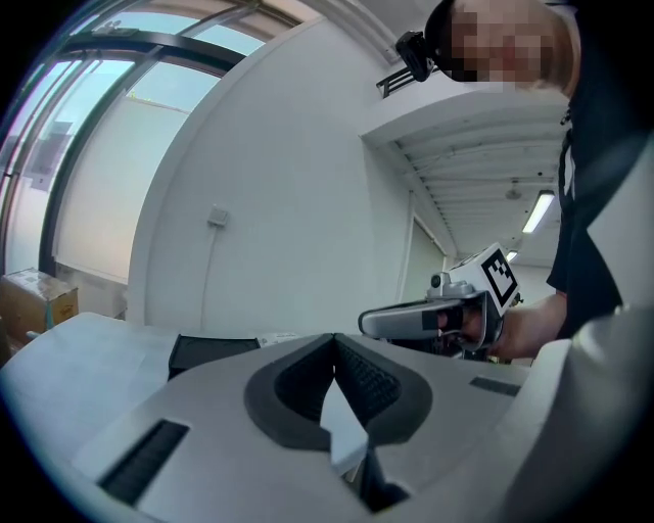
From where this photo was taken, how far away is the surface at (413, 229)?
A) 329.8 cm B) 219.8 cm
B)
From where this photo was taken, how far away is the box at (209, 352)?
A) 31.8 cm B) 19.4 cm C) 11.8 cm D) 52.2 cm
A)
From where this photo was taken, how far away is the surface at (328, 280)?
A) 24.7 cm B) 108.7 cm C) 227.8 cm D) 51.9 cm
B)
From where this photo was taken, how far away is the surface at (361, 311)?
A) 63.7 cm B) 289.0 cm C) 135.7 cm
C)
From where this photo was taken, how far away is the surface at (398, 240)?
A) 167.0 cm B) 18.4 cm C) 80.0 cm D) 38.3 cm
A)
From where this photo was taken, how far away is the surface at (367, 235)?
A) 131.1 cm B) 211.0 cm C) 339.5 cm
A)
